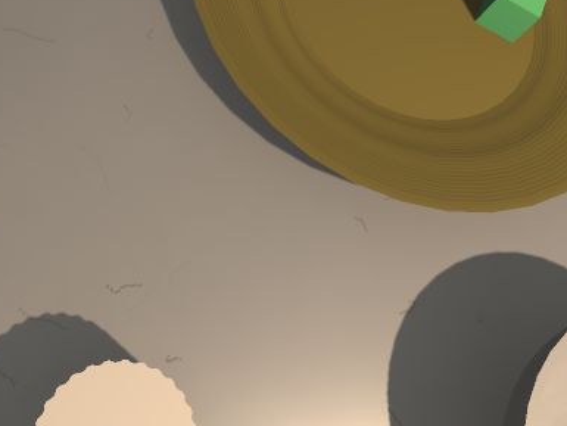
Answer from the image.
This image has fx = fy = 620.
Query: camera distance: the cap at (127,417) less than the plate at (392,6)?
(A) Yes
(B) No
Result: A
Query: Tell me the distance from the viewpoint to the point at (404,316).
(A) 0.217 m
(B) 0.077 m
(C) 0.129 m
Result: A
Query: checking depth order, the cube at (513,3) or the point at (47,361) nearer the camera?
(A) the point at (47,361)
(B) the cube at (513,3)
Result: A
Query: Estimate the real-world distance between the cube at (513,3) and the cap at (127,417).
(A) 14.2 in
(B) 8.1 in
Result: B
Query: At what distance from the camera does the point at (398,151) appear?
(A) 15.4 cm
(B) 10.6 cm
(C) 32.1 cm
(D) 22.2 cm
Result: D
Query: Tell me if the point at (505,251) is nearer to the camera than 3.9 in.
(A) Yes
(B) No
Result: B
